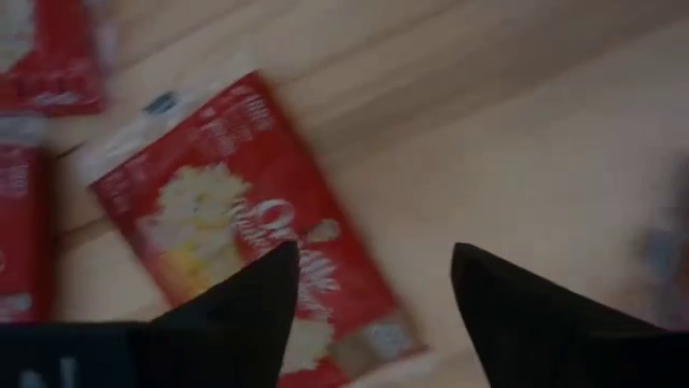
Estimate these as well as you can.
For the fingers to line up with the bag seen at (242, 220), the hand should shift 2.5 inches to the left.
The depth of the bag seen at (242, 220) is 6.8 inches.
